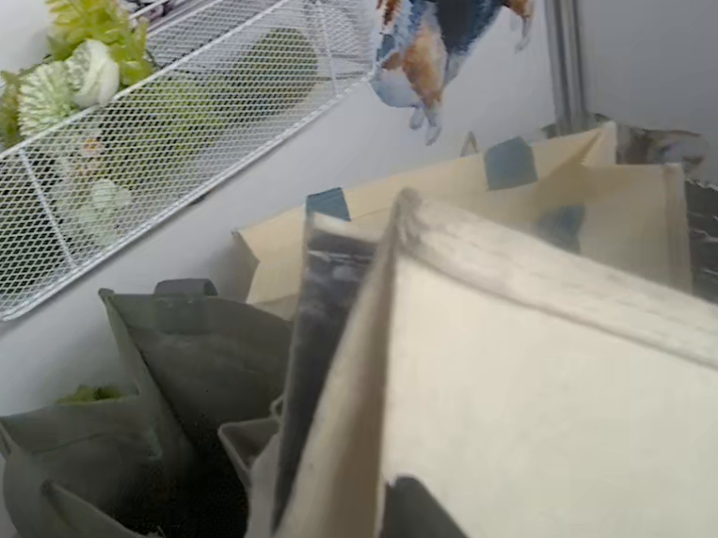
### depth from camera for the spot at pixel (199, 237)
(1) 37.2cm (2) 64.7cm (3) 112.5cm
(2) 64.7cm

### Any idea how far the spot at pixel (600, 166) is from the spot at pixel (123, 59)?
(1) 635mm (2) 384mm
(2) 384mm

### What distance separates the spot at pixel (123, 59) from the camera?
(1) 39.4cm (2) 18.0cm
(1) 39.4cm

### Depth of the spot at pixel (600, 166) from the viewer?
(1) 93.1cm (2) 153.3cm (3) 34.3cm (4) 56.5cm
(4) 56.5cm

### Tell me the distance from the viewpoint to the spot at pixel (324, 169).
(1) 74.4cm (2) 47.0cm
(1) 74.4cm

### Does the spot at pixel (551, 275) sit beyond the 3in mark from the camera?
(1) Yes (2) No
(1) Yes

